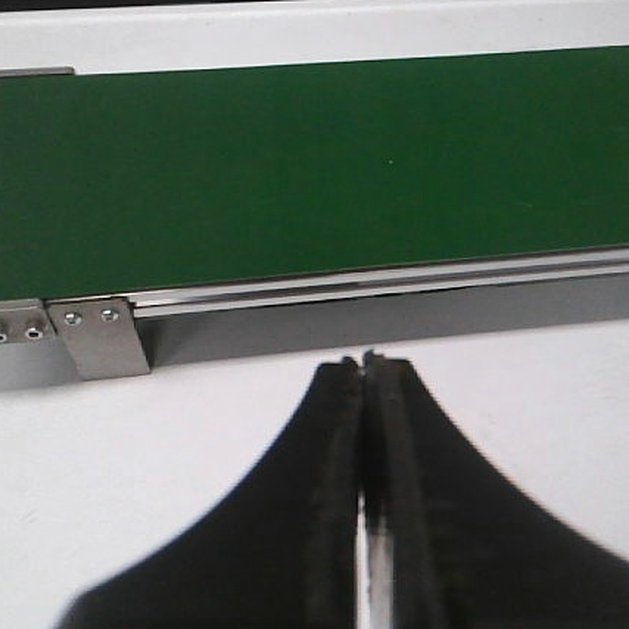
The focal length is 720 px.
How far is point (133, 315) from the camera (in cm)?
33.4
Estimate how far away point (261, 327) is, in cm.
39.6
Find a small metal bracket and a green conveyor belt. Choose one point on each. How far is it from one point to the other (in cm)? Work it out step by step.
Small metal bracket: pixel (97, 333), depth ≈ 33.8 cm
Green conveyor belt: pixel (111, 183), depth ≈ 36.1 cm
Offset across the image ≈ 7.2 cm
Depth offset = 36.1 - 33.8 = 2.3 cm
Straight-line distance = √(offset across the image² + depth offset²) = √(7.2² + 2.3²) = 7.6 cm
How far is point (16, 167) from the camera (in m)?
0.365
